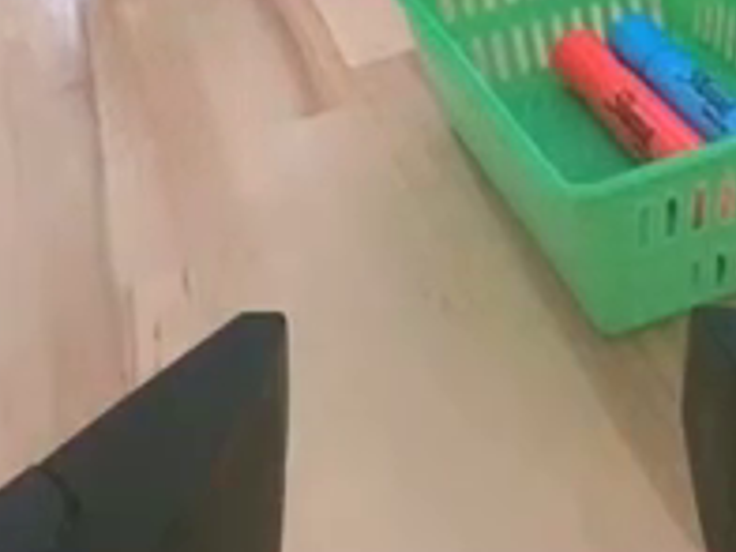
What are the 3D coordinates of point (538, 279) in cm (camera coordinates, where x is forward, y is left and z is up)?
(33.3, -4.7, 0.0)

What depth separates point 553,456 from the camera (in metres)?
0.28

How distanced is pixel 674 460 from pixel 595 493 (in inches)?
0.78

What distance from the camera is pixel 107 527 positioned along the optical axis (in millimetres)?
67

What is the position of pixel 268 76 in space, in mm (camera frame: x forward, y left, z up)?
(453, 37, 75)

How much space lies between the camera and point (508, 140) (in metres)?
0.30

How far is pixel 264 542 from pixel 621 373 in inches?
8.61

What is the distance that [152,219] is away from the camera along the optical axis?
1.289 ft

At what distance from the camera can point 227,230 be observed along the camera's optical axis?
37.9 cm

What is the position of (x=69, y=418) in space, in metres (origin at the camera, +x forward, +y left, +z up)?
(0.327, 0.079, -0.037)

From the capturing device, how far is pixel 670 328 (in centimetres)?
30.8

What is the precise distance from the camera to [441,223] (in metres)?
0.36

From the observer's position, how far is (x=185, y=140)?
1.401 ft

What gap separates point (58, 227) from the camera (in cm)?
40.0

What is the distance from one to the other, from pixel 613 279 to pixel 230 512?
222 millimetres
